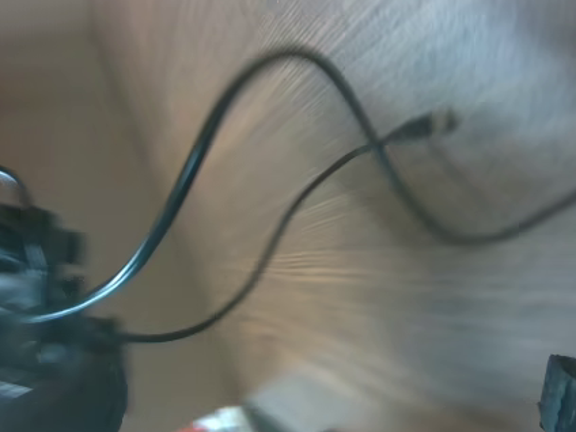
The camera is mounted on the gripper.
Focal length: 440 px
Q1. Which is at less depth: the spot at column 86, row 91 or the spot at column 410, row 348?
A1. the spot at column 410, row 348

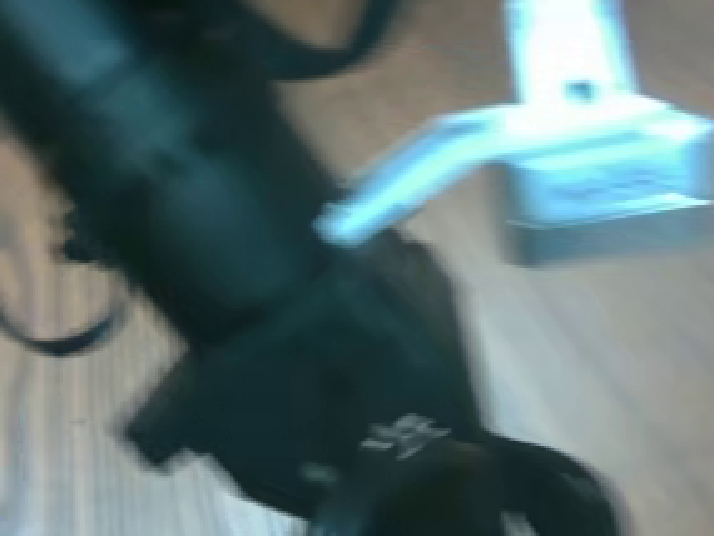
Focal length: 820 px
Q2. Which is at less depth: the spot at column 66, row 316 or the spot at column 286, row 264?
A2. the spot at column 286, row 264

